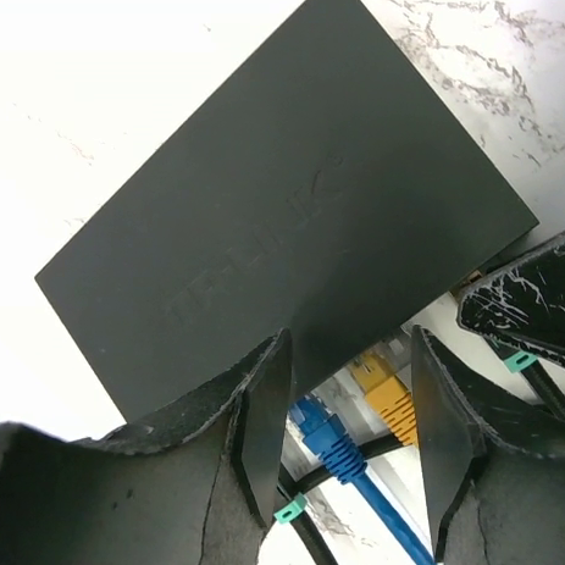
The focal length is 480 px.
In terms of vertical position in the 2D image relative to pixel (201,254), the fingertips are further down.
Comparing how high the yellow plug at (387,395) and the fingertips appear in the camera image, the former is lower.
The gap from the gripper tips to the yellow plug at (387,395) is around 2.6cm.
